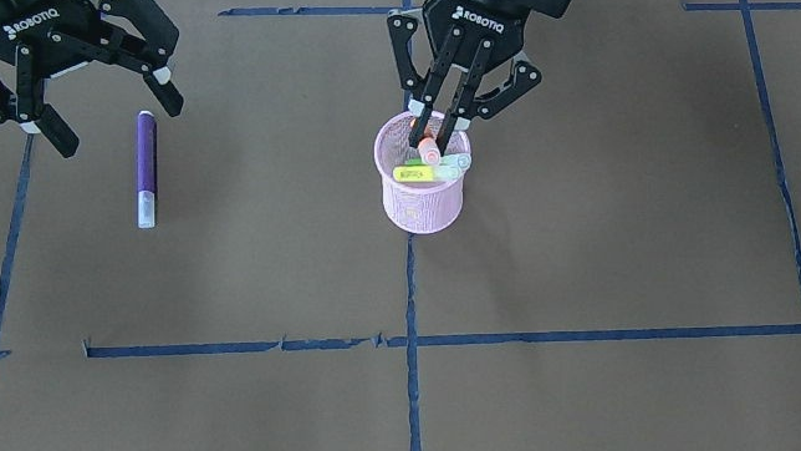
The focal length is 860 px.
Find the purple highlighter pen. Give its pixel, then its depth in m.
(147, 152), 0.895 m
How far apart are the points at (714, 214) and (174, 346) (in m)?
0.56
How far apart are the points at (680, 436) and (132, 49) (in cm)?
57.9
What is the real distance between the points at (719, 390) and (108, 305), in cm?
60.0
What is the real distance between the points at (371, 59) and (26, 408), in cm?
49.7
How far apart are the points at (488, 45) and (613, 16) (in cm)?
39.3
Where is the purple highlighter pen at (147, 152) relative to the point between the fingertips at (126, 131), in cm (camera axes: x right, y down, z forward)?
-7.8, -0.9, 24.9
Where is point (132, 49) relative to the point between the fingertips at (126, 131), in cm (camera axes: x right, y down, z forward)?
1.8, -5.4, -3.4
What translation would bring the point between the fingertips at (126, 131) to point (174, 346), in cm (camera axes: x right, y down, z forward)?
-2.3, 18.4, 17.3
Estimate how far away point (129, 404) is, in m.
0.80
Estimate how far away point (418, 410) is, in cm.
80.9
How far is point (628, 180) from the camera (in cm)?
92.0
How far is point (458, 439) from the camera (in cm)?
79.8
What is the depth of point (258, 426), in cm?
79.3
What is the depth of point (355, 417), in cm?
80.4
